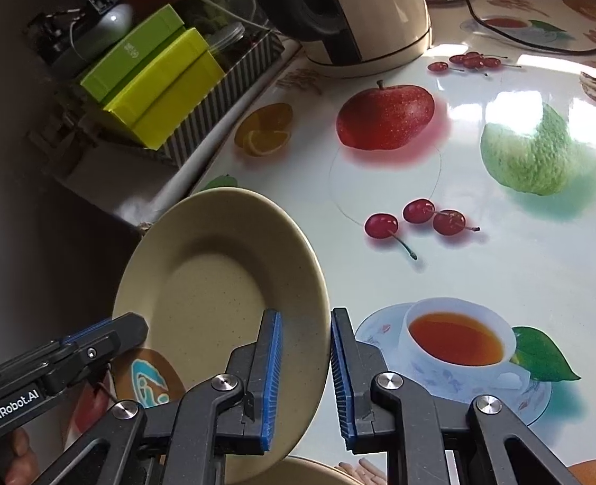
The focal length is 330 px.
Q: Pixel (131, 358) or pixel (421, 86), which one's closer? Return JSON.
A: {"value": "pixel (131, 358)"}
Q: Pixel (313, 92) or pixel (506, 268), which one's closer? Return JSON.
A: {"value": "pixel (506, 268)"}
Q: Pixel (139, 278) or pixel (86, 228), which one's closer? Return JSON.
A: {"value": "pixel (139, 278)"}
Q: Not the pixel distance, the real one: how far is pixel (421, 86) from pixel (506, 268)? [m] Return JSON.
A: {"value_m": 0.17}
